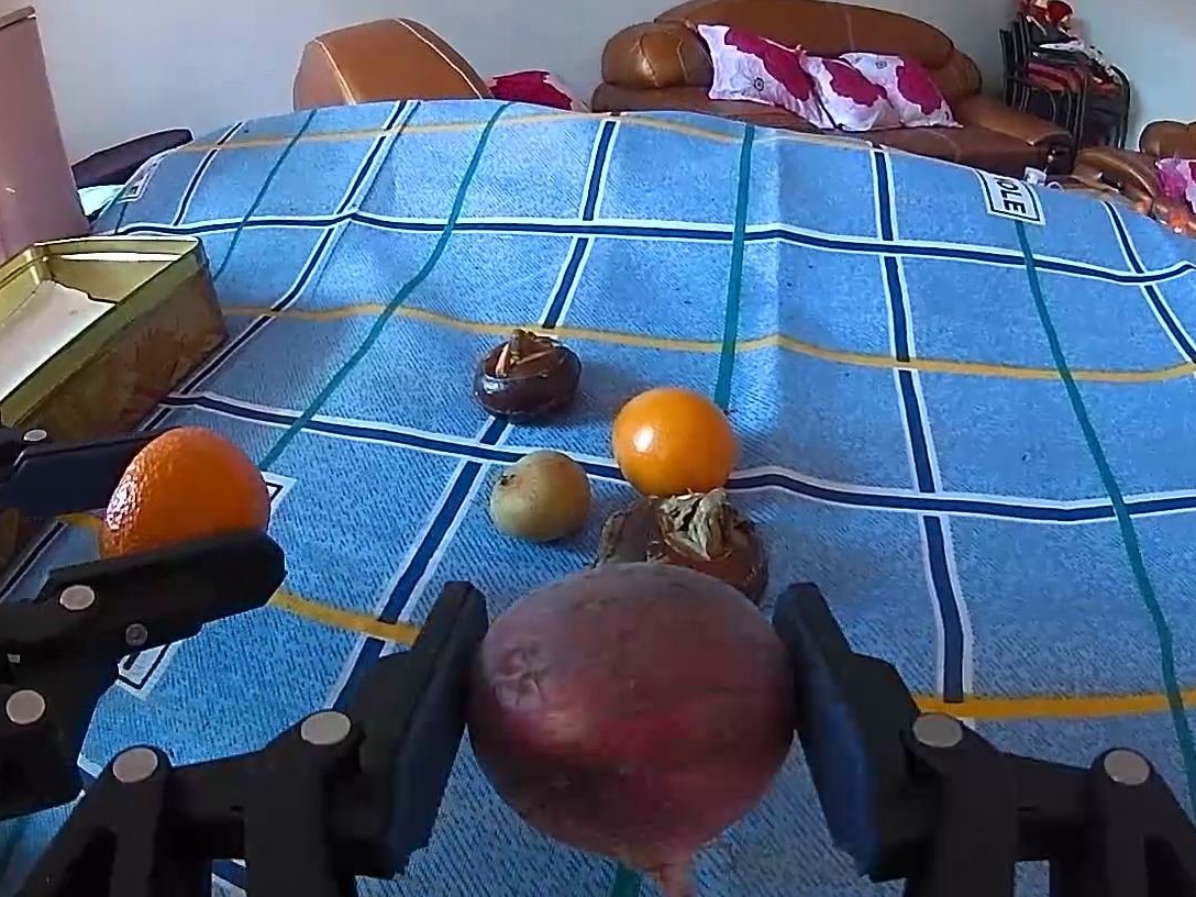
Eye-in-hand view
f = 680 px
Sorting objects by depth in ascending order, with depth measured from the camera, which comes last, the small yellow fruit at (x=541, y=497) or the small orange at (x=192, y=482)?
the small yellow fruit
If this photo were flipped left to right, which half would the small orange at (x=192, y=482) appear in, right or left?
right
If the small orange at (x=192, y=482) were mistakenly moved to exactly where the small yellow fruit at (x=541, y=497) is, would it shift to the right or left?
right
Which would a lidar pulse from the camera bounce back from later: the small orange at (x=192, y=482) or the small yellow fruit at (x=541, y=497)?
the small yellow fruit
